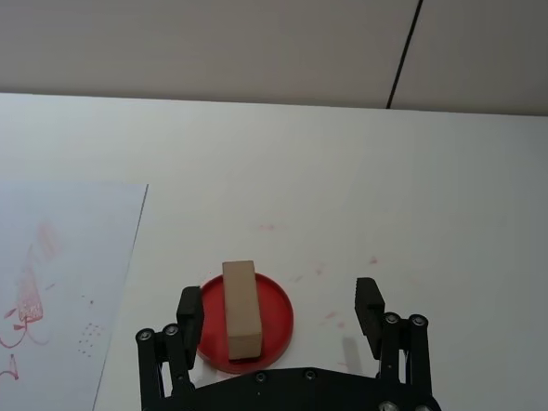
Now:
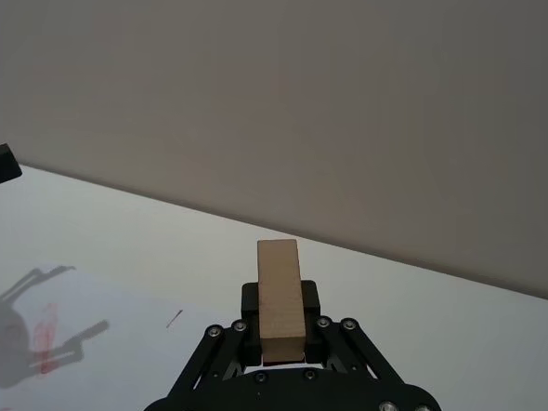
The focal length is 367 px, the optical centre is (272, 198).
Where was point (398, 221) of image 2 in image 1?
[227, 64]
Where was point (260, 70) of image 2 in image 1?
out of view
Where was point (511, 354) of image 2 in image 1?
[335, 146]
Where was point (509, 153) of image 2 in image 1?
out of view
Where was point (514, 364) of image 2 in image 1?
[337, 152]
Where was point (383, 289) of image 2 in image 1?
[217, 122]
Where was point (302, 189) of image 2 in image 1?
[120, 49]
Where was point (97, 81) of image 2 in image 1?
out of view
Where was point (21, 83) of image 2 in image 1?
out of view
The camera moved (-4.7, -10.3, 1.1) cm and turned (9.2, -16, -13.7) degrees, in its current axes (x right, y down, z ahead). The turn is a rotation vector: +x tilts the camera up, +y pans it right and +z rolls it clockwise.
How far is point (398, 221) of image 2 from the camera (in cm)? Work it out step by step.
Same point in image 1: (227, 64)
Lens distortion: small
With the camera's turn undone = (227, 64) rotated by (-9.2, 16, 13.7) degrees = (355, 131)
Disparity in y = 131 - 221 = -90 px
Pixels from centre = 131 - 198 = -67 px
Depth = (focal length * move down - pixels from centre * move ahead) / disparity = (367 * (-10.3) - (-67) * 1.1) / (-90) = (-3780.1 - (-73.7)) / (-90) = -3706.4 / (-90) = 41.2 cm
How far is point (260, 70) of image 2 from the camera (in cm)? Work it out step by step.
Same point in image 1: out of view, so can't triangulate
Depth by eye ≈ 35.2 cm
